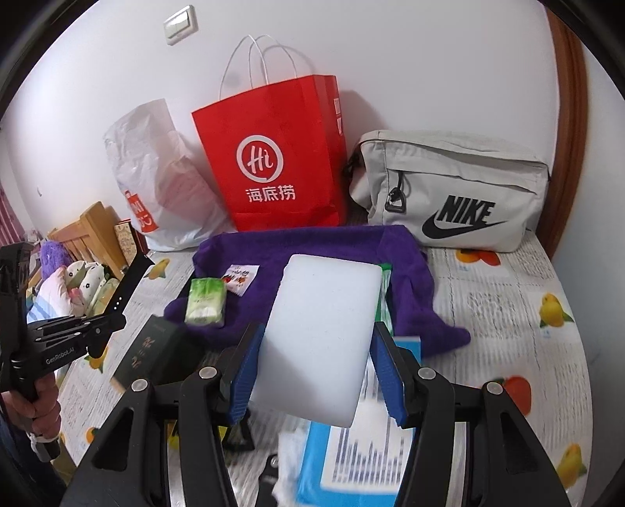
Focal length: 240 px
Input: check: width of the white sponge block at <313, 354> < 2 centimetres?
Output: no
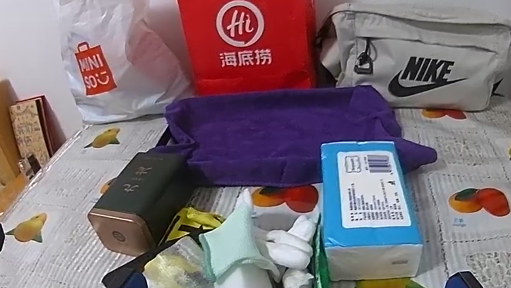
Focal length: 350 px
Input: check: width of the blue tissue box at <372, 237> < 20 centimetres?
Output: yes
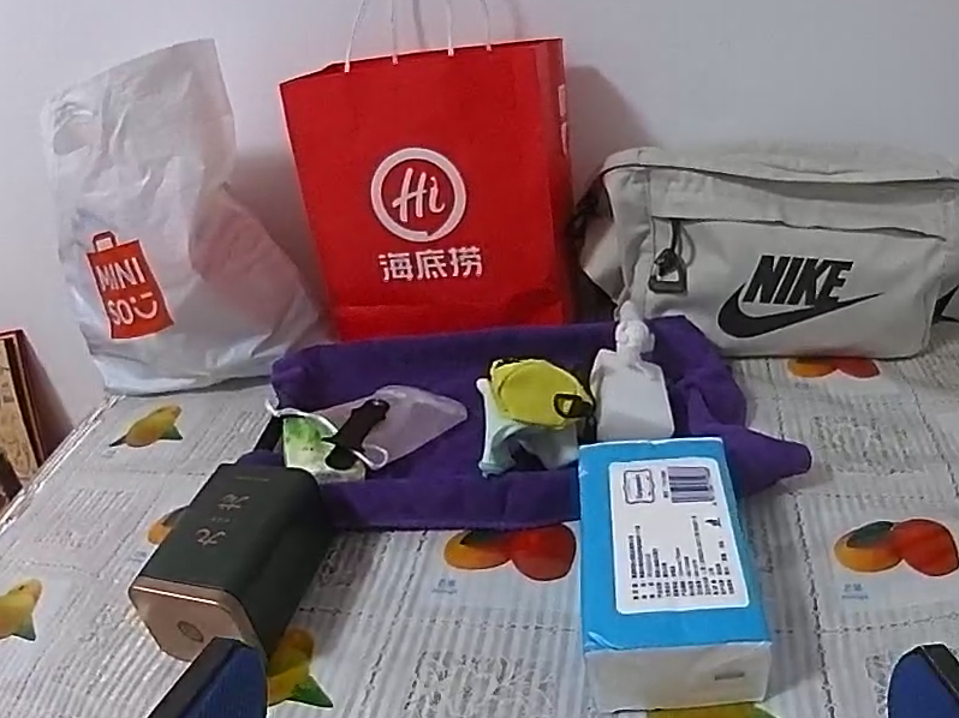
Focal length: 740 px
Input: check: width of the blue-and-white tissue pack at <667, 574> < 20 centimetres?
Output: yes
